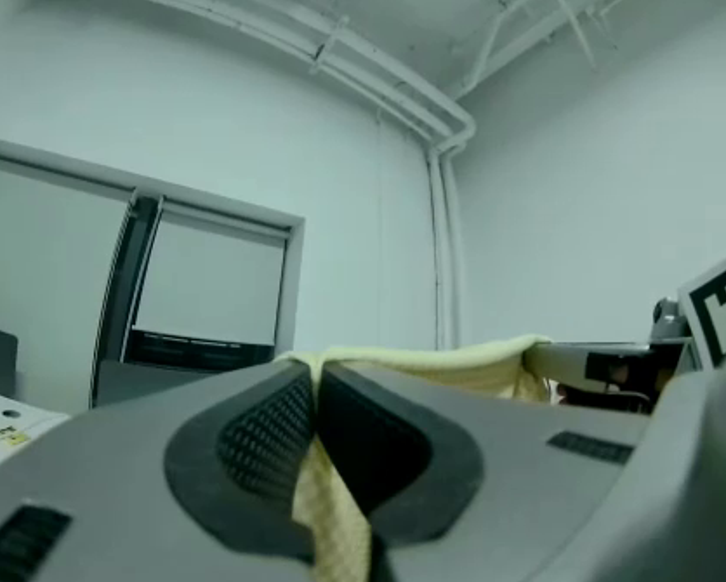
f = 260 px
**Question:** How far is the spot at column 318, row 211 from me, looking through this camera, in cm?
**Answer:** 132.2 cm.

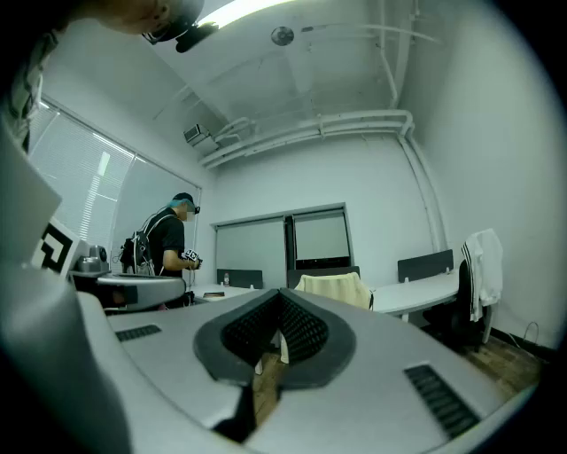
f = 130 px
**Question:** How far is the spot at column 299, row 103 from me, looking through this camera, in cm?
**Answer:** 168.9 cm.

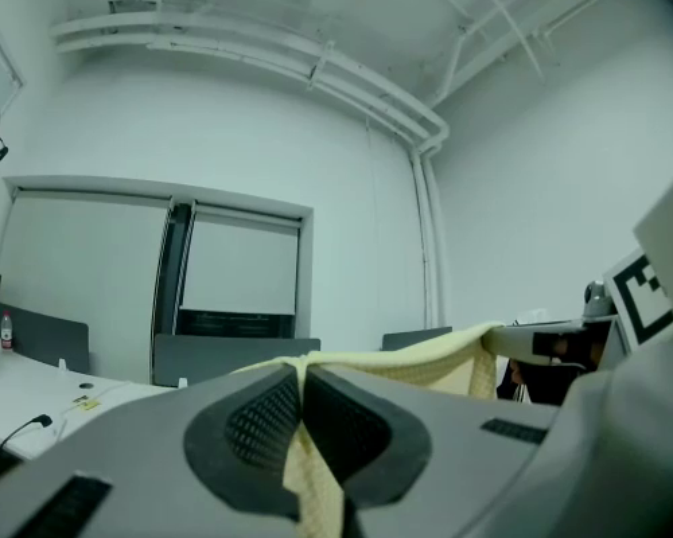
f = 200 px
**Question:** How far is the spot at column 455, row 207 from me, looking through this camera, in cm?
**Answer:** 176.4 cm.

